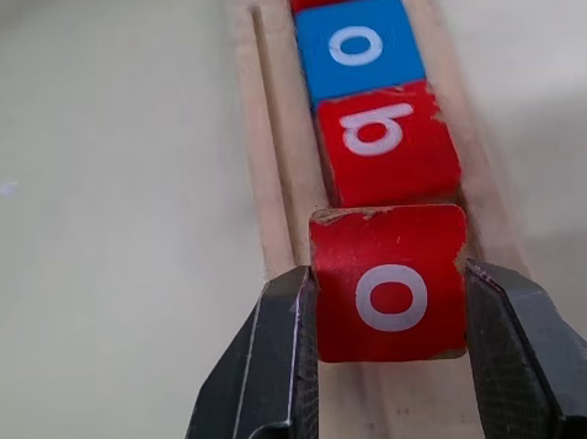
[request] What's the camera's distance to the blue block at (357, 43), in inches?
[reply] It's roughly 5.1 in from the lens.
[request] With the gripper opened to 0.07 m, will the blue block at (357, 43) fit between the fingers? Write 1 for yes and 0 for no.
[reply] 1
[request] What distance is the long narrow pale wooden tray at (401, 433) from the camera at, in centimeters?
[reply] About 10.3 cm from the camera.
